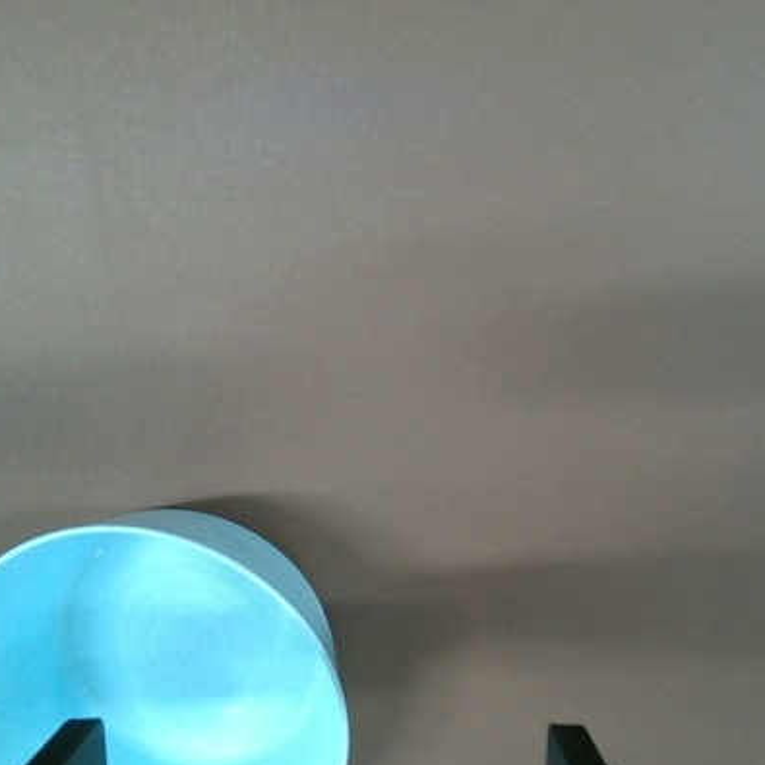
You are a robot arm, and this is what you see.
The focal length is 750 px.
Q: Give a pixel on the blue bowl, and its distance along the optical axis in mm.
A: (146, 678), 254 mm
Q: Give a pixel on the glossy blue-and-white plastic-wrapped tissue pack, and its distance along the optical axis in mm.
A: The camera can't see the glossy blue-and-white plastic-wrapped tissue pack from here.
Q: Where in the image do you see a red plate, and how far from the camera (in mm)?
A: I don't see the red plate anywhere in the frame.
